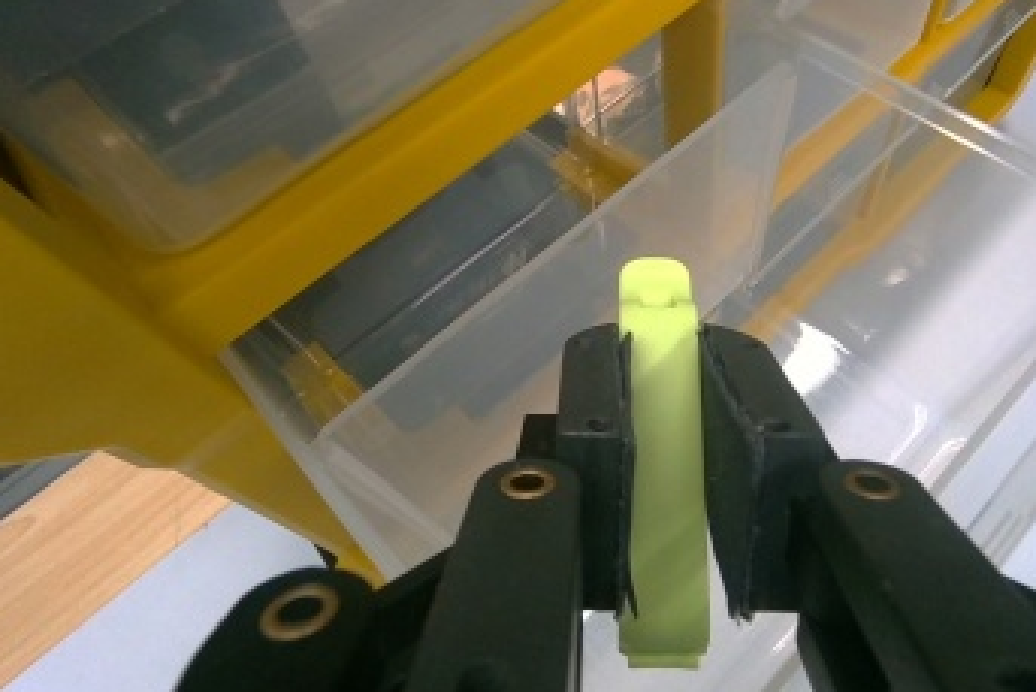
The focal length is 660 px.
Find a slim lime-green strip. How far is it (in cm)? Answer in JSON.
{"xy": [666, 633], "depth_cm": 8.1}
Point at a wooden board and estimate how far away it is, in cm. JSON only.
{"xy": [61, 557], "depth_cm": 32.5}
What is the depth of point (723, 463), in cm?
8.3
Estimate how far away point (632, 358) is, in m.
0.094
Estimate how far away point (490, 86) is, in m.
0.105
